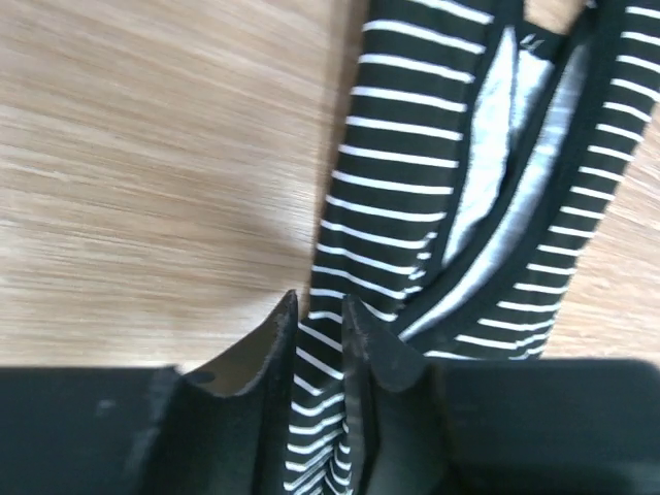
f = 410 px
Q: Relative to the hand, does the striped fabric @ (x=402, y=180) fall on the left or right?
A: Right.
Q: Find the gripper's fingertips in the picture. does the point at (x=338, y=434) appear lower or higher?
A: Lower.
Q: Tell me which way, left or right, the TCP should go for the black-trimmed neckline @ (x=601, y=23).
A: Right.
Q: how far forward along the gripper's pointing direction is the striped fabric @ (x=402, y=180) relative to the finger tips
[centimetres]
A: 3 centimetres.
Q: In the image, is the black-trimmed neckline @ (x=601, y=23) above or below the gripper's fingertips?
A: Above.
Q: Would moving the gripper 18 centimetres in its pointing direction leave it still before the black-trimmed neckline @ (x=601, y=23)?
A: No.
